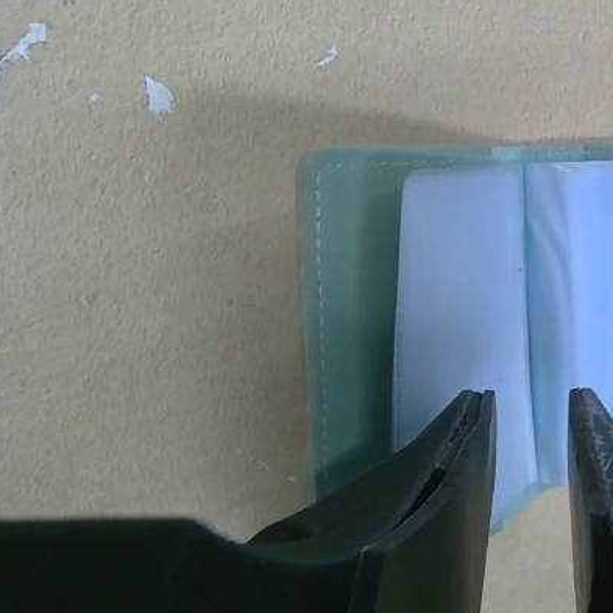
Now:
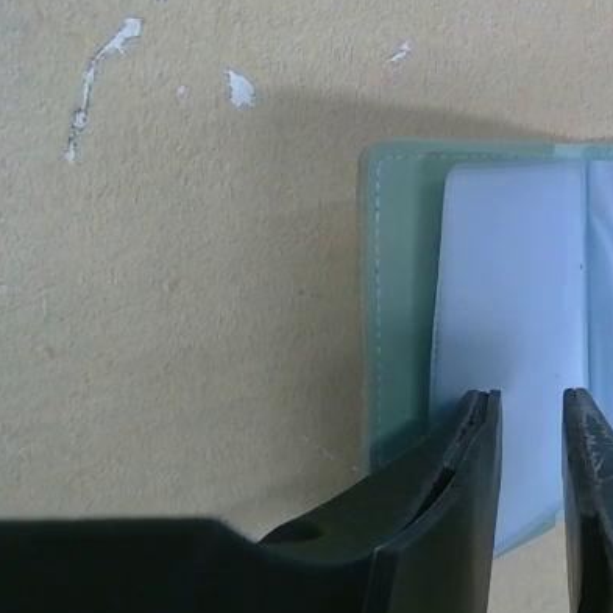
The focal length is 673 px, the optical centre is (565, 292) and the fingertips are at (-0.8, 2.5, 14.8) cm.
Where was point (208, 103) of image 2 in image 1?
[124, 111]
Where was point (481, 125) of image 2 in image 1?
[414, 129]
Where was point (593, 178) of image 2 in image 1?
[530, 181]
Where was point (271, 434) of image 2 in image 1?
[202, 447]
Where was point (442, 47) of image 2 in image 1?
[372, 51]
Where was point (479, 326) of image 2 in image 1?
[435, 331]
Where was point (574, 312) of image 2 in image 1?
[513, 315]
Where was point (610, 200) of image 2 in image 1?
[548, 203]
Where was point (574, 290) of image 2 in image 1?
[515, 293]
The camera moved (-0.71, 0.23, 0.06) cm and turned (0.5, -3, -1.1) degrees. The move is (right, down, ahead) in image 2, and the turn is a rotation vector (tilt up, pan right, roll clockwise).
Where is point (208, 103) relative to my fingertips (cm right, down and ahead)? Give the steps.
In image 1: (124, 111)
Lens distortion: small
With the camera's turn undone = (124, 111) rotated by (-0.5, 3, 1.1) degrees = (177, 115)
Parallax in x = 177 - 208 = -31 px
Pixels from centre = 177 - 565 = -388 px
Depth = (focal length * move right - pixels from centre * move ahead) / parallax = (673 * (-0.71) - (-388) * 0.06) / (-31) = (-477.83 - (-23.28)) / (-31) = -454.55 / (-31) = 14.7 cm
Right of the camera = (x - centre x) * depth / focal length = (208 - 565) * 14.7 / 673 = -7.8 cm
Down from the camera = (y - centre y) * depth / focal length = (103 - 292) * 14.7 / 673 = -4.1 cm
Offset = (right, down, depth) - fingertips = (-7.8, -4.1, 14.7) - (-0.8, 2.5, 14.8) = (-7.0, -6.6, -0.1) cm
If I closed now, would that point be between the fingertips? no
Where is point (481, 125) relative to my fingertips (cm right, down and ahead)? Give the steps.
In image 1: (414, 129)
Lens distortion: small
With the camera's turn undone = (414, 129) rotated by (-0.5, 3, 1.1) degrees = (454, 134)
Parallax in x = 454 - 481 = -27 px
Pixels from centre = 454 - 565 = -111 px
Depth = (focal length * move right - pixels from centre * move ahead) / parallax = (673 * (-0.71) - (-111) * 0.06) / (-27) = (-477.83 - (-6.66)) / (-27) = -471.17 / (-27) = 17.5 cm
Right of the camera = (x - centre x) * depth / focal length = (481 - 565) * 17.5 / 673 = -2.2 cm
Down from the camera = (y - centre y) * depth / focal length = (125 - 292) * 17.5 / 673 = -4.3 cm
Offset = (right, down, depth) - fingertips = (-2.2, -4.3, 17.5) - (-0.8, 2.5, 14.8) = (-1.4, -6.8, 2.7) cm
If I closed now, would that point be between the fingertips? no
